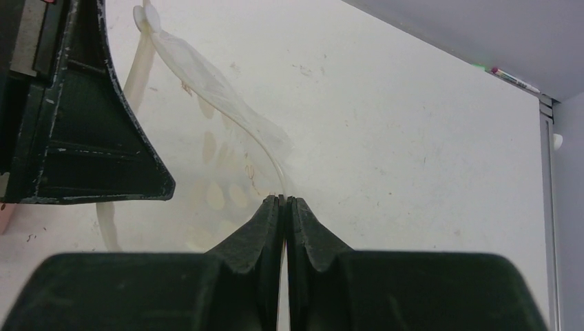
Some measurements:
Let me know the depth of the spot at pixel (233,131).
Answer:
446 millimetres
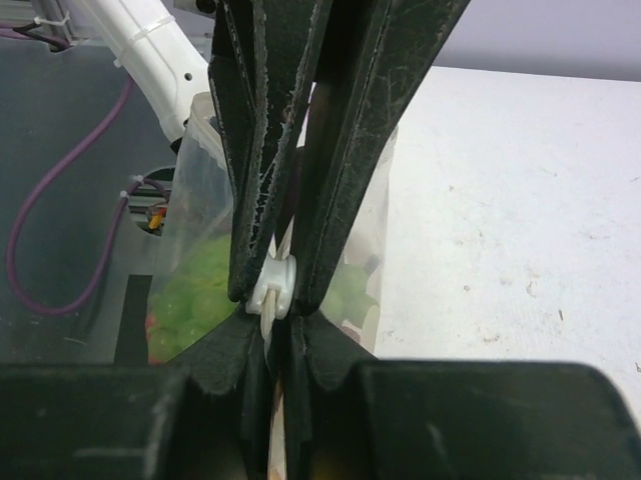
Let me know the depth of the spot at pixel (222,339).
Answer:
92 millimetres
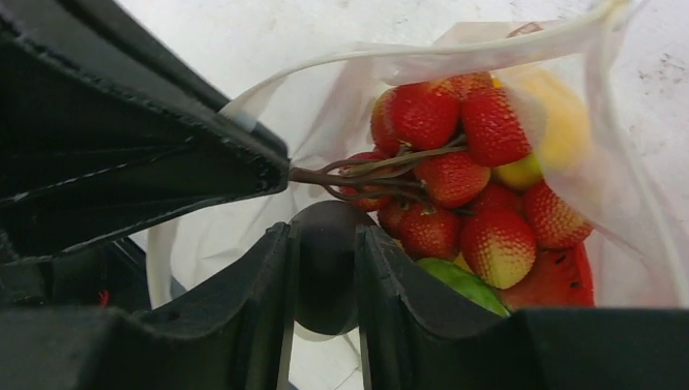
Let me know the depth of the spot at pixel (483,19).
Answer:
329 millimetres
